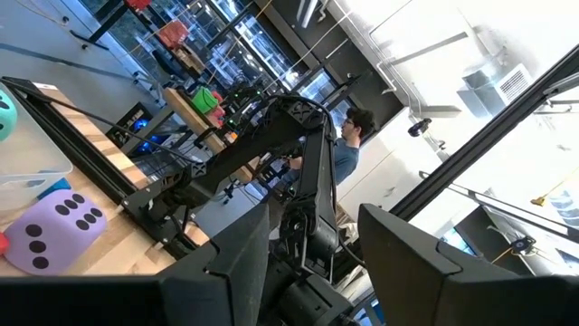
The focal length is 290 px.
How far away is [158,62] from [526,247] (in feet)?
19.288

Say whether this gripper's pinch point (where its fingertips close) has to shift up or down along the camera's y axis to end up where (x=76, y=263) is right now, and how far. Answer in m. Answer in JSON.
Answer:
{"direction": "down", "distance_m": 0.123}

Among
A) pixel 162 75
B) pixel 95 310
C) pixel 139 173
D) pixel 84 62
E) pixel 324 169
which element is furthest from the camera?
pixel 162 75

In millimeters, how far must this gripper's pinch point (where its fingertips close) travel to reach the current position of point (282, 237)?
274

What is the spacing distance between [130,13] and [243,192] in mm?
3081

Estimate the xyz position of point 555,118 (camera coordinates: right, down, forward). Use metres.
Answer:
(2.291, -0.413, 2.516)

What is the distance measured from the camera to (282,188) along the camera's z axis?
6.633ft

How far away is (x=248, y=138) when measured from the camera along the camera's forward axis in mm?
556

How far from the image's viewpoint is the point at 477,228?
4480mm

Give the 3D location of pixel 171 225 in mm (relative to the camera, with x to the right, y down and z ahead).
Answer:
(-260, 130, 633)

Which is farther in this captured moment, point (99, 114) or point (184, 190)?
point (99, 114)

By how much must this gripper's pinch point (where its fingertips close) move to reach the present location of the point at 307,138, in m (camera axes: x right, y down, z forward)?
(0.015, -0.063, 0.359)

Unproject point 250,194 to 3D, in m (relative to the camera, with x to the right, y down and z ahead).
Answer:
(-0.556, 0.384, 3.966)

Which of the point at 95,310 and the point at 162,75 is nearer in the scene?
the point at 95,310

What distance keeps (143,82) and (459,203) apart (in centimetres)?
492.5

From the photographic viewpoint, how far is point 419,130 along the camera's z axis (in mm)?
4515

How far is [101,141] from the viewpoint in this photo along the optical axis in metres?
0.712

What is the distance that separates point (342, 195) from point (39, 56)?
3942mm

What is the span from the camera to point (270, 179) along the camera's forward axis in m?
2.237

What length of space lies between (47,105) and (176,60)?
3575 mm

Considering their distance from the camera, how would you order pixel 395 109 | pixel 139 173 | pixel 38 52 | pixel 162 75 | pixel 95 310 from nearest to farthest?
1. pixel 95 310
2. pixel 139 173
3. pixel 38 52
4. pixel 162 75
5. pixel 395 109

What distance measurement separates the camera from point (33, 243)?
34.4 cm

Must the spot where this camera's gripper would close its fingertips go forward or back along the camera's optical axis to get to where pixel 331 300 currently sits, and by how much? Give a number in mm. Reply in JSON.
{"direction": "forward", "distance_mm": 209}

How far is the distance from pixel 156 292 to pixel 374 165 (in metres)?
4.793

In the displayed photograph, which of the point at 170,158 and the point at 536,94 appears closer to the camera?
the point at 536,94

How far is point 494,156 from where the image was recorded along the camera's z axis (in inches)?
129.70

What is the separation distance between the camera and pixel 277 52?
14.151ft
